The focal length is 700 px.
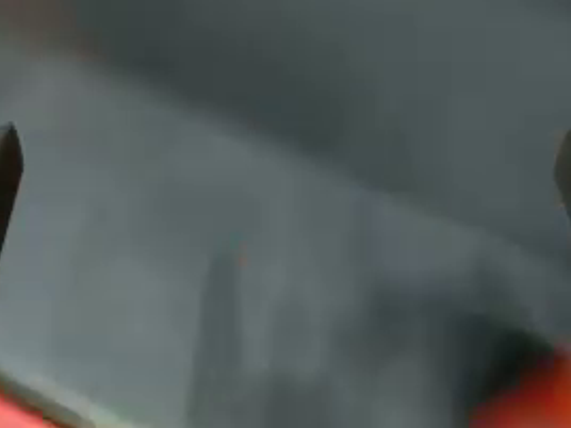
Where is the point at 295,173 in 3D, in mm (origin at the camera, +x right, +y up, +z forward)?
(4, 18, 309)

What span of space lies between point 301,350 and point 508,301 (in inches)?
3.42

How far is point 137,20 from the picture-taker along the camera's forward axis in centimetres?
33.9

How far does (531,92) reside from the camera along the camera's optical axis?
13.09 inches

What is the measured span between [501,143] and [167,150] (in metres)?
0.15

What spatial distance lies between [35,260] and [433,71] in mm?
201

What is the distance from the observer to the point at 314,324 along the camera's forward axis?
281mm

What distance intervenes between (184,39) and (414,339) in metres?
0.18

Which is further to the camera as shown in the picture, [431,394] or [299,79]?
[299,79]

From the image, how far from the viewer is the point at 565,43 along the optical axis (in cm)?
34.4

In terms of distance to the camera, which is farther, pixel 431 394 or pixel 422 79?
pixel 422 79

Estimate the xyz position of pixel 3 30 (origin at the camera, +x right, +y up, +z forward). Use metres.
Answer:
(-0.141, 0.091, 0.333)

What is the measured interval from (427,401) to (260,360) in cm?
6.5

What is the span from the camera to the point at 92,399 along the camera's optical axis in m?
0.27

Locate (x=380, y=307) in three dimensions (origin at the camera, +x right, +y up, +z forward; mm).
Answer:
(37, -37, 286)

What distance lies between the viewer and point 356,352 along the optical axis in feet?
0.91

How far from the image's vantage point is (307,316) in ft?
0.93

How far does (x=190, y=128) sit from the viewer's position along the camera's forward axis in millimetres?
316

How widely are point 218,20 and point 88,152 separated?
0.310 feet

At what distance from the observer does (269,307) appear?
0.929 ft
